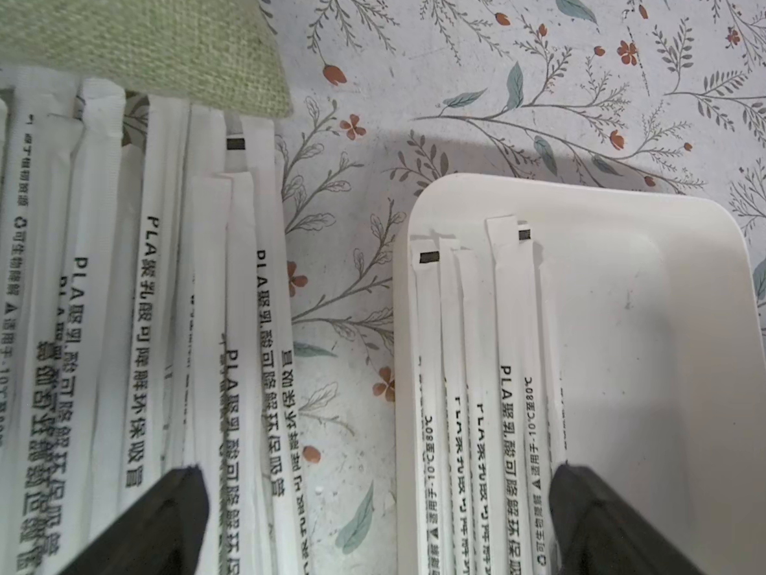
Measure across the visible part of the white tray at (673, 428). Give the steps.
Actual size ≈ 11.5 cm
Opposite edges: (568, 435), (754, 295)
Size in pixels = √((754 - 568)² + (435 - 295)²) = 233 px
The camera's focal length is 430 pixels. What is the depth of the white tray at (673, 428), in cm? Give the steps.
Depth = focal length × actual size / size in pixels = 430 × 11.5 / 233 = 21.2 cm
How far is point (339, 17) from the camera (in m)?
0.216
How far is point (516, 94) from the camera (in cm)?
24.1
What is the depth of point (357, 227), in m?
0.203
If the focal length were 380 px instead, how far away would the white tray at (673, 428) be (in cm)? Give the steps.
Depth = focal length × actual size / size in pixels = 380 × 11.5 / 233 = 18.8 cm
